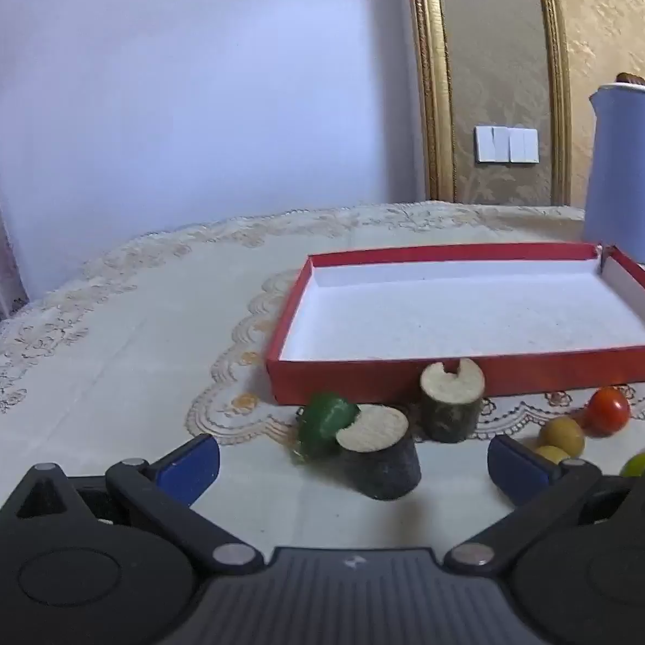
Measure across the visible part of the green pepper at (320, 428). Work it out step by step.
Actual size ≈ 3.7 cm
Opposite edges: (303, 458), (339, 396)
Size in the image = √((339 − 303)² + (458 − 396)²) = 72 px
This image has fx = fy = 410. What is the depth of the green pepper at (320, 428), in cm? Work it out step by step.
Distance from the camera = focal length × actual size / size in the image = 410 × 3.7 / 72 = 21.1 cm
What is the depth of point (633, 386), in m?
0.231
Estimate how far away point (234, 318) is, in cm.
36.4
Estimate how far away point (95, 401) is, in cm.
26.5
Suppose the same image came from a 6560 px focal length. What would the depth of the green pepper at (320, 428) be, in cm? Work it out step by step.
Distance from the camera = focal length × actual size / size in the image = 6560 × 3.7 / 72 = 337.1 cm
